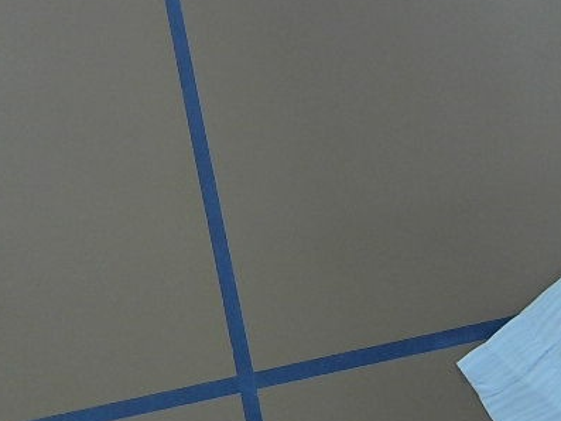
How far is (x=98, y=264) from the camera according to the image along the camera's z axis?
413 millimetres

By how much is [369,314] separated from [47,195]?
0.218 m

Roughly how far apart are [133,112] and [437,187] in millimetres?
203

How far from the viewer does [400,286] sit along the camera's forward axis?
0.403 m

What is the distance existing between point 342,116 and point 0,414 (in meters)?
0.280

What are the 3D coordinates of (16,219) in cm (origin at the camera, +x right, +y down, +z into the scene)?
(-16.9, 0.6, 42.1)

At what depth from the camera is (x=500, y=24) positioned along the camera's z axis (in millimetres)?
432

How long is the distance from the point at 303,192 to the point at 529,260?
0.144m

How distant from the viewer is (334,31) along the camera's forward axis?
1.433 ft

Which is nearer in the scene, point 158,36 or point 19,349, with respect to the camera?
point 19,349

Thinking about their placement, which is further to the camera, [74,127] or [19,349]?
[74,127]

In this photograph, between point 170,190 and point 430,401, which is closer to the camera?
point 430,401

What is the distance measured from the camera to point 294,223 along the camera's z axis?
0.413 meters

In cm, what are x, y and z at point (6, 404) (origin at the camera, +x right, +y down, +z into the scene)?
(-16.6, 11.8, 39.9)

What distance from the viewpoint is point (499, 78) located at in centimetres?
42.5

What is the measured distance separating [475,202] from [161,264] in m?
0.200

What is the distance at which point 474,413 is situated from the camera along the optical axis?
387 mm

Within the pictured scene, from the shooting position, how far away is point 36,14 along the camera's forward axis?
17.66 inches

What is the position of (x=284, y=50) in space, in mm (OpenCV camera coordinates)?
(3, -107, 436)

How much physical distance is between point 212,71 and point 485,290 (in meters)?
0.223

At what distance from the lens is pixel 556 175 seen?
0.412 meters
